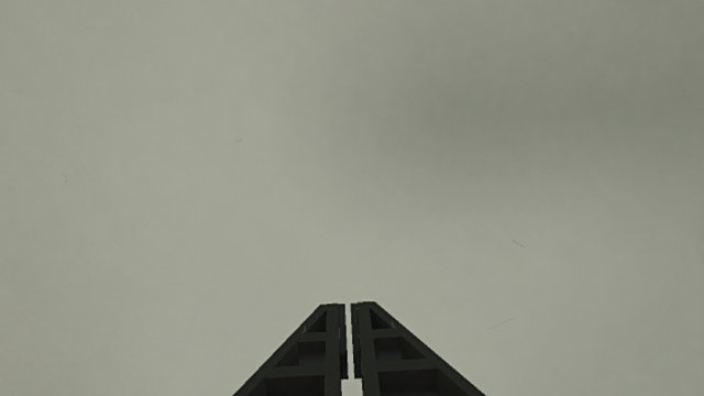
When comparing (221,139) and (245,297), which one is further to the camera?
(245,297)

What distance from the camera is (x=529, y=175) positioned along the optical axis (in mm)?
191

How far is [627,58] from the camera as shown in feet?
0.562

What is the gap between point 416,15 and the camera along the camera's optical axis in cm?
16.6

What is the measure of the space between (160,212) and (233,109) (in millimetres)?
54

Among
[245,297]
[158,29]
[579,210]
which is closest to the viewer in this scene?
[158,29]

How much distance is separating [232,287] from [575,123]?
152 mm

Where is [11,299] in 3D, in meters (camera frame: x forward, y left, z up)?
(0.221, 0.150, -0.045)

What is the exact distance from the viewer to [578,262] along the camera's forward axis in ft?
0.681

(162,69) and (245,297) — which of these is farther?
(245,297)

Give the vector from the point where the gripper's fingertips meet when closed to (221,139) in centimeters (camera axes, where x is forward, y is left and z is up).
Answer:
(7.7, 4.8, 4.8)

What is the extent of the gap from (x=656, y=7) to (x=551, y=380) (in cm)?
16.5

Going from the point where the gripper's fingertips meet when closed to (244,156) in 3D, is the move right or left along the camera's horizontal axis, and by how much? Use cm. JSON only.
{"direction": "left", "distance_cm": 4.0}

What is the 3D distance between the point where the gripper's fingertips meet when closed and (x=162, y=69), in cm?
11.7

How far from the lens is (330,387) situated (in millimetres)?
83

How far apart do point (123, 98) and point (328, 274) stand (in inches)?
4.10

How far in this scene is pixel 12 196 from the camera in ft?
0.651

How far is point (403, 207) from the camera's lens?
19.8cm

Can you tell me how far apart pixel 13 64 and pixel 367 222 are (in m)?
0.139

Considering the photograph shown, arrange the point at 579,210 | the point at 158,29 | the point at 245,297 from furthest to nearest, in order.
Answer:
the point at 245,297, the point at 579,210, the point at 158,29

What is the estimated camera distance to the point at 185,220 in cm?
20.2

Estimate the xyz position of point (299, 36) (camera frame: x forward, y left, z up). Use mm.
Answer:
(170, 18, 55)

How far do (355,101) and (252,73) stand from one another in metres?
0.038

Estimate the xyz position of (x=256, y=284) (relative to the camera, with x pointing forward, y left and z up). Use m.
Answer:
(0.215, 0.041, -0.037)

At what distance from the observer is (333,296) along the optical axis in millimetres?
217
